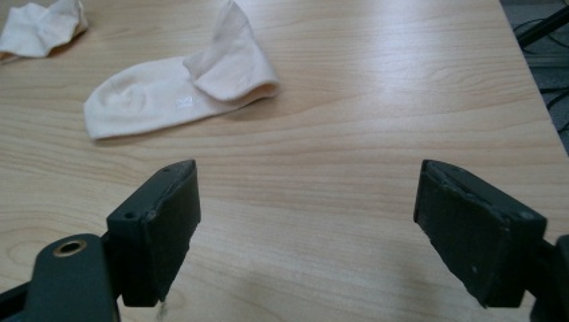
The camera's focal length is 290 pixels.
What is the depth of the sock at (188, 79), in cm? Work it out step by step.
Physical size ≈ 12.9 cm
Edges: (87, 131), (257, 45)
Apparent size = √((257 - 87)² + (131 - 45)²) = 191 px
Depth = focal length · physical size / apparent size = 290 · 12.9 / 191 = 19.6 cm
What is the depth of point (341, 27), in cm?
23.0
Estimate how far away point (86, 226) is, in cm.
14.7
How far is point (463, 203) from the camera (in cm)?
7.1
